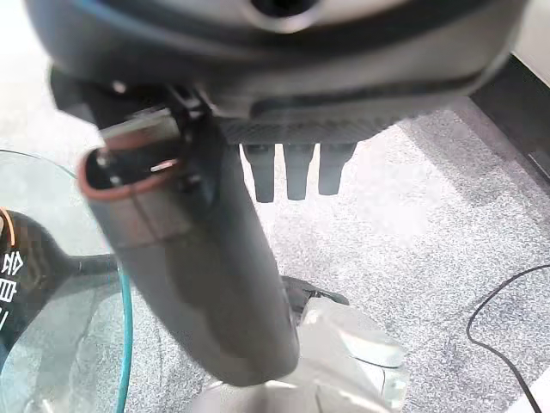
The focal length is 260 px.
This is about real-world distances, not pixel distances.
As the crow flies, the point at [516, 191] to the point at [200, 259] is 79 centimetres.
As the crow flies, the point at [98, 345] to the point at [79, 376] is 7 centimetres.
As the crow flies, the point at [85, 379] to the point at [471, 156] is 100 centimetres.
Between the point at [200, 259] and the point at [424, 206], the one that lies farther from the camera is the point at [424, 206].
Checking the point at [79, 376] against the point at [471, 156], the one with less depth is the point at [79, 376].
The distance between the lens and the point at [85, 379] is 53 centimetres.
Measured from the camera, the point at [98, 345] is 55 centimetres away.
